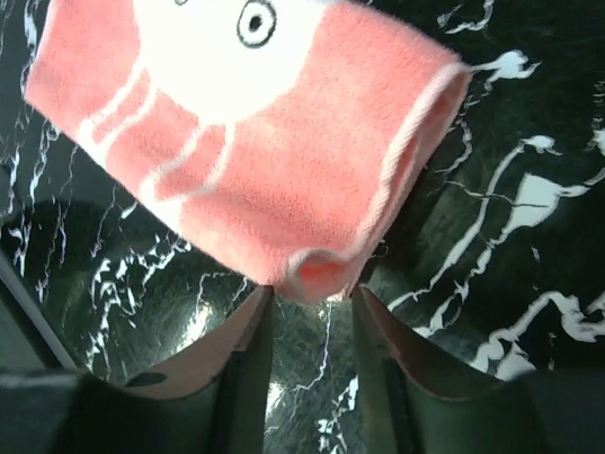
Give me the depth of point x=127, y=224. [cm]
28.1 centimetres
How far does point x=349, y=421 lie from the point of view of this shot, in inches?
7.7 inches
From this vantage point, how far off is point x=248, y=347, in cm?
9.6 centimetres
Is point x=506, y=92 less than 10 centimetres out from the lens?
No
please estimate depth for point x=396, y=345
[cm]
9.2 centimetres
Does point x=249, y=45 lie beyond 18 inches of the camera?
No
